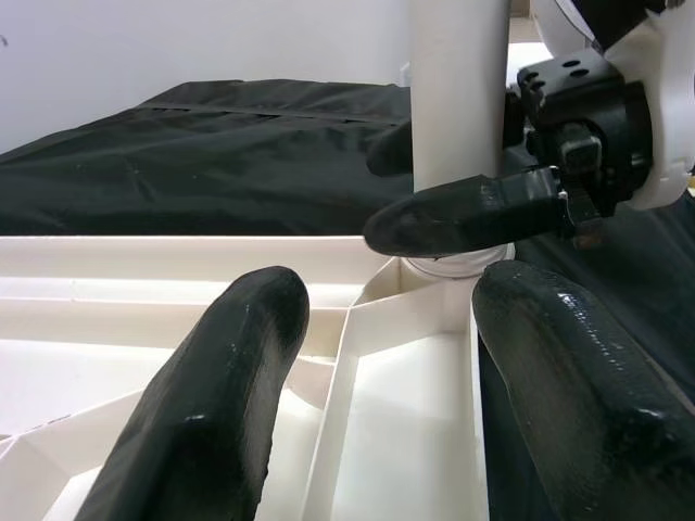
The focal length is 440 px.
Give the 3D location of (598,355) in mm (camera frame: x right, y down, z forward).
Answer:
(35, 13, 61)

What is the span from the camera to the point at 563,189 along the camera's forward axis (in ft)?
0.472

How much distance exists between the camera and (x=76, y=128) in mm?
461

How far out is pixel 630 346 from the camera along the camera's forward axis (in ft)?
0.206

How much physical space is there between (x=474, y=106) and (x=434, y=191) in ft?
0.114

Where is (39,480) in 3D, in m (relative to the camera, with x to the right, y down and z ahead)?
(-0.112, 0.079, 0.159)

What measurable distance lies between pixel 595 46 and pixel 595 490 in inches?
5.63

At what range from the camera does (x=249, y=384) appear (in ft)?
0.206

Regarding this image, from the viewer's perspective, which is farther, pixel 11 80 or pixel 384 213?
pixel 11 80

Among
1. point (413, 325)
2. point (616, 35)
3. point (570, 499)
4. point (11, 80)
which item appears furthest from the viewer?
point (11, 80)

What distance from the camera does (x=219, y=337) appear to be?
6.7cm

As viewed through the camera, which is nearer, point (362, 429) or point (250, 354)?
point (250, 354)

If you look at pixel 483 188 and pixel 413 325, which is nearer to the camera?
pixel 483 188

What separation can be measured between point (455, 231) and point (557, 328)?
8.0 cm

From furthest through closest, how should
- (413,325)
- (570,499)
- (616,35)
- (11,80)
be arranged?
(11,80) > (413,325) > (616,35) > (570,499)

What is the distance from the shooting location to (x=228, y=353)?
6.4cm

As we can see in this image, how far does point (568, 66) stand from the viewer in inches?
6.26

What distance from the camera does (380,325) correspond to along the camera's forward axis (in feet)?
0.651

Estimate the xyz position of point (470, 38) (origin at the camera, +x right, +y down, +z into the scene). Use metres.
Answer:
(0.039, -0.073, 0.144)

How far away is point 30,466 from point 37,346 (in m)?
0.095

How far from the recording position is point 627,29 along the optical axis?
0.131 meters

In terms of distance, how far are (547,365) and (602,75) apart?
0.389 ft
